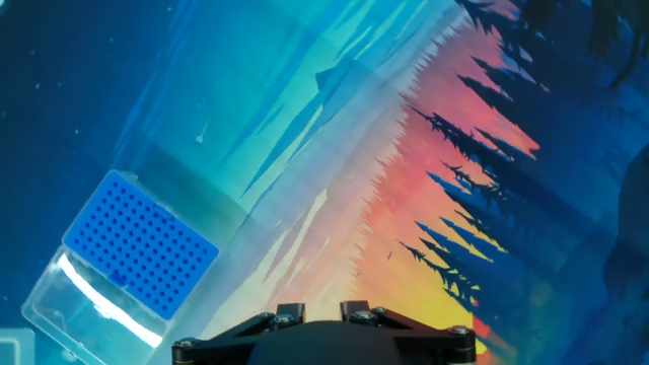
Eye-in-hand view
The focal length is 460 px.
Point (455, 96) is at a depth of 43.0 cm.
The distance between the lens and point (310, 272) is 44.1 cm.
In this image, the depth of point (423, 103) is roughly 43.1 cm.
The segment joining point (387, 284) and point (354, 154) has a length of 12.8 cm.
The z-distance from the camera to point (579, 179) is 42.6 cm.
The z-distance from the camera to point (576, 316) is 43.0 cm.
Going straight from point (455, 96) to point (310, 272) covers 21.5 cm.
